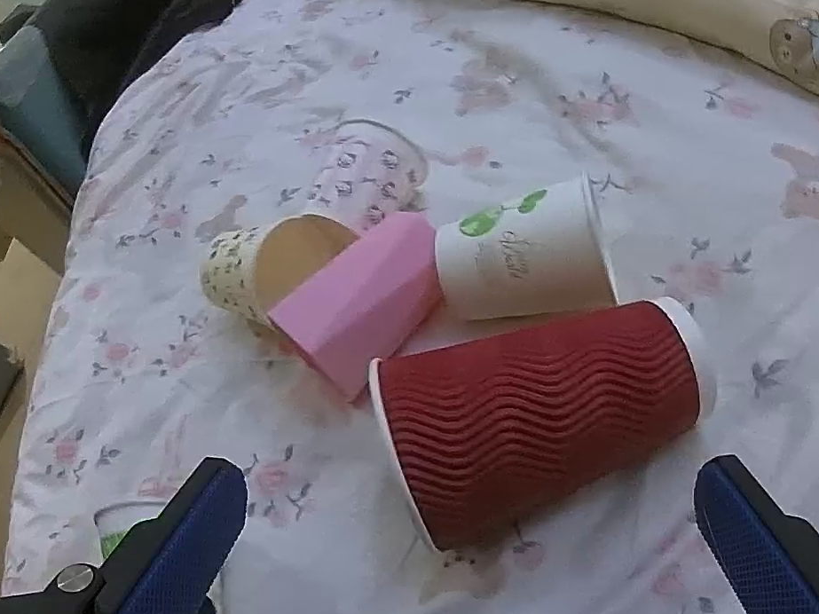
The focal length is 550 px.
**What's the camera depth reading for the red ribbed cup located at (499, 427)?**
Approximately 19.1 centimetres

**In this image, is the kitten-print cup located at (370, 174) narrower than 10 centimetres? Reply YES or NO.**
YES

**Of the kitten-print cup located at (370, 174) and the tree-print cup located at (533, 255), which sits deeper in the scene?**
The kitten-print cup

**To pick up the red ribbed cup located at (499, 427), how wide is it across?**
Approximately 6.8 centimetres

